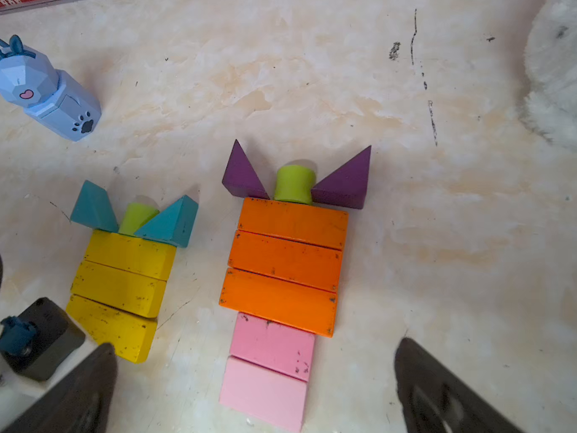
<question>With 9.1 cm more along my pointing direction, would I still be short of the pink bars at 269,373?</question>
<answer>no</answer>
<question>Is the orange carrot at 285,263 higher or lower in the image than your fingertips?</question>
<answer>higher</answer>
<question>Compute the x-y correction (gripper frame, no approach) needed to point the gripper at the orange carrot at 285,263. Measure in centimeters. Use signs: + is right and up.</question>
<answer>2.6, -5.3</answer>
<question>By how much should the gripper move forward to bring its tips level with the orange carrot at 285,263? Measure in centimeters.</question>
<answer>11.7</answer>
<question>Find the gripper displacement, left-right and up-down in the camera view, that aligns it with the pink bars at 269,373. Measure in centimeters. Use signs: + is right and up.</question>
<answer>1.3, -10.4</answer>
